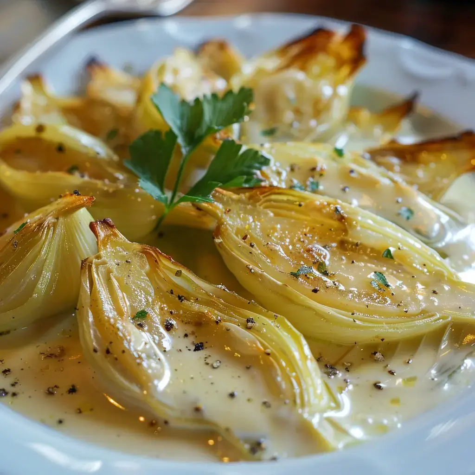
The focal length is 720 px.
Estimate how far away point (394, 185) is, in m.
0.260
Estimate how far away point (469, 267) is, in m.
0.250
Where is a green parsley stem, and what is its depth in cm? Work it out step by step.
Position in the image: (176, 184)
Edges: (156, 230), (200, 140)
Apparent span = √((200 − 156)² + (230 − 140)²) = 100 px
Real span ≈ 3.5 cm
Distance = focal length × real span ÷ apparent span = 720 × 3.5 ÷ 100 = 25.2 cm
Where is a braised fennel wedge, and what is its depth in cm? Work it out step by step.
Position in the image: (197, 352)
Edges: (83, 274), (334, 443)
Apparent span = √((334 − 83)² + (443 − 274)²) = 303 px
Real span ≈ 9.0 cm
Distance = focal length × real span ÷ apparent span = 720 × 9.0 ÷ 303 = 21.4 cm
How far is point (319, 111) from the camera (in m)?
0.306
